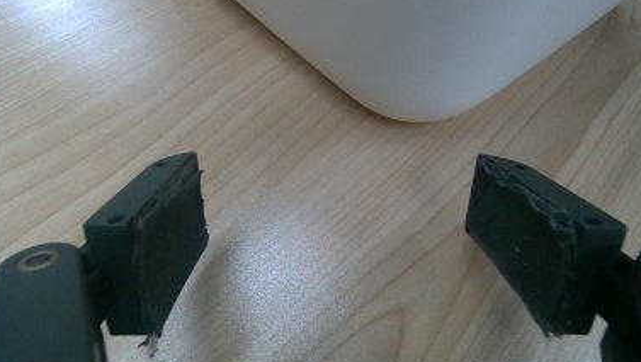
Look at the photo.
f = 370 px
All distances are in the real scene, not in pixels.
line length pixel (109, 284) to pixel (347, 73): 9.7 centimeters.
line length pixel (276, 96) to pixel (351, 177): 4.6 centimeters.
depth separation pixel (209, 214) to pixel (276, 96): 2.7 centimeters.
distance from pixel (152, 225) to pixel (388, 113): 8.8 centimeters.
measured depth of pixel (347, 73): 12.9 centimeters.
